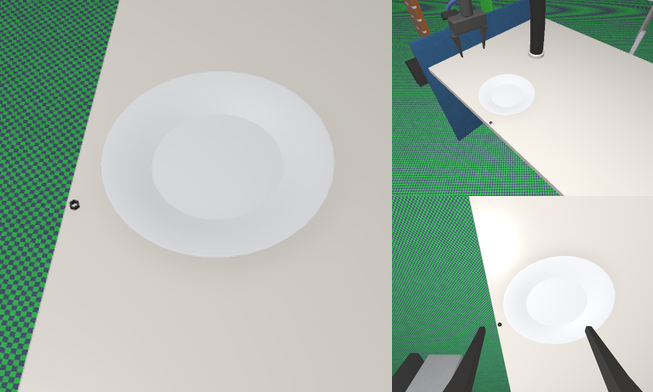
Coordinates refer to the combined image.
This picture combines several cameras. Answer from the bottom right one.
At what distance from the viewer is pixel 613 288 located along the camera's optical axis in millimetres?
308

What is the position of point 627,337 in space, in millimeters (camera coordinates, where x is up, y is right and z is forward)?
(-120, 286, 412)

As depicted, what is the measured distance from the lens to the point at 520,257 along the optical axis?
29.9 centimetres

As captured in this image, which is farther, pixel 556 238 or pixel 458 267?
pixel 458 267

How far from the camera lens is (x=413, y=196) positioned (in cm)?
99.8

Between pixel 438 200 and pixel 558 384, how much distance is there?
1.272 meters

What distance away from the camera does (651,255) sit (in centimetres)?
28.7

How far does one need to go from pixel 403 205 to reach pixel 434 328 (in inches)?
47.36

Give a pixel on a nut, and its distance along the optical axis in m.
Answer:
(499, 325), 0.402 m

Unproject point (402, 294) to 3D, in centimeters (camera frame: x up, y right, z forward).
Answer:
(-0.6, -115.9, 144.9)

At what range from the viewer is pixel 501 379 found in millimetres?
2238

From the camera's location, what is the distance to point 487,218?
0.864ft

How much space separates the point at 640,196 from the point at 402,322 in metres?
2.123

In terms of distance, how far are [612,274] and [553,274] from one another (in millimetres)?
123

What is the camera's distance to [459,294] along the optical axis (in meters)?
1.424

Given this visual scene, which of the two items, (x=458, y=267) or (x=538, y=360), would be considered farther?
(x=458, y=267)

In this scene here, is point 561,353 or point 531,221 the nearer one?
point 531,221

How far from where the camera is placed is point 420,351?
193.6cm

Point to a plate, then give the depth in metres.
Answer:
[558, 299], 0.346 metres
